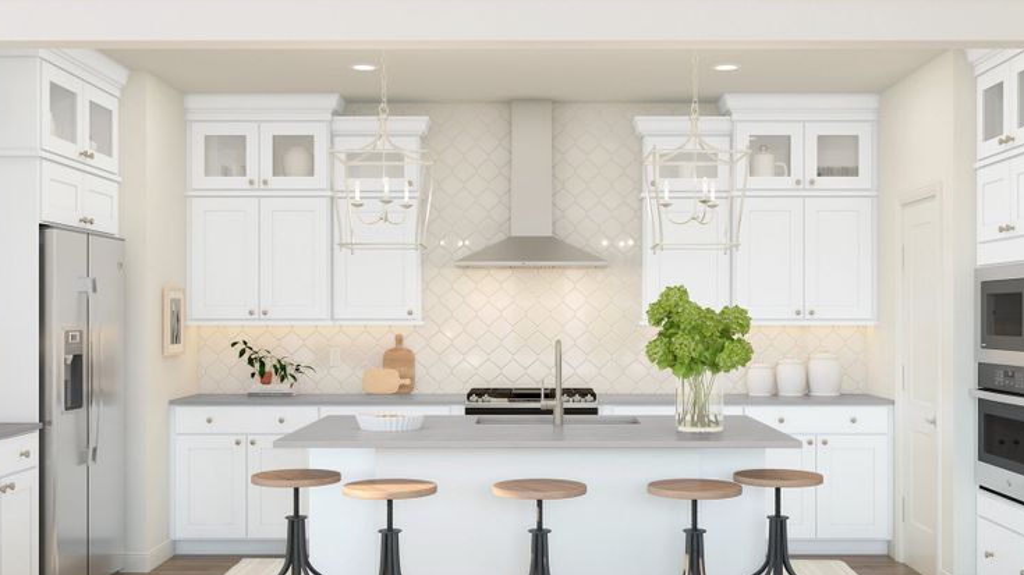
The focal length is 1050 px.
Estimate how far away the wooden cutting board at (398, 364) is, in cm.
680.1
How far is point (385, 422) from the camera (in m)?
4.54
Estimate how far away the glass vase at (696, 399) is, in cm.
456.6
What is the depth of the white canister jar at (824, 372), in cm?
659.8
